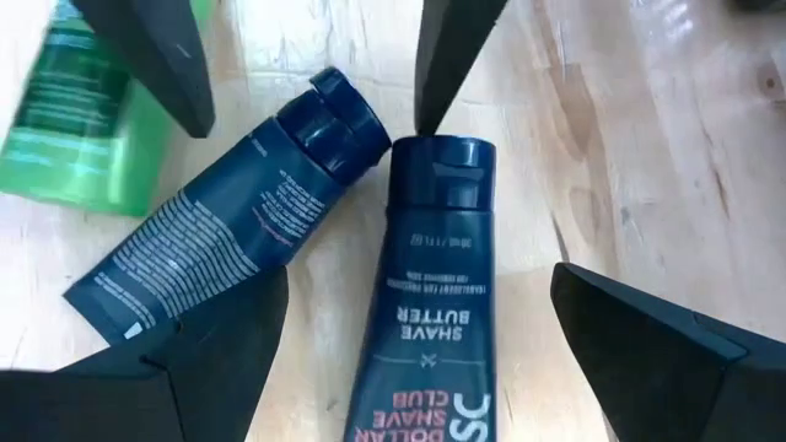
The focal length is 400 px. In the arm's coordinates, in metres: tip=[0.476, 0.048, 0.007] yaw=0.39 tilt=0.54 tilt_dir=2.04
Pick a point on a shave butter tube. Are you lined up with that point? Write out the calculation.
Shave butter tube: pixel (423, 306)
Spot straight below the gripper: (429, 287)
Gap right in the image: about -0.002 m
Gap up in the image: about -0.005 m
Image right, in the arm's axes = (cos(yaw), sin(yaw)) = (cos(0.39), sin(0.39)) = (0.925, 0.380)
Image up, in the arm's axes = (-sin(yaw), cos(yaw)) = (-0.380, 0.925)
Move = gap right * image right + gap up * image up = -0.002 * (0.925, 0.380) + (-0.005) * (-0.380, 0.925) = (0.000, -0.005) m
Goal = tip + move = (0.476, 0.048) + (0.000, -0.005) = (0.476, 0.043) m
Length of the move = sqrt(0.000^2 + (-0.005)^2) = 0.005 m
Lined up (within 0.02 m)? 0.005 < 0.02, so yes
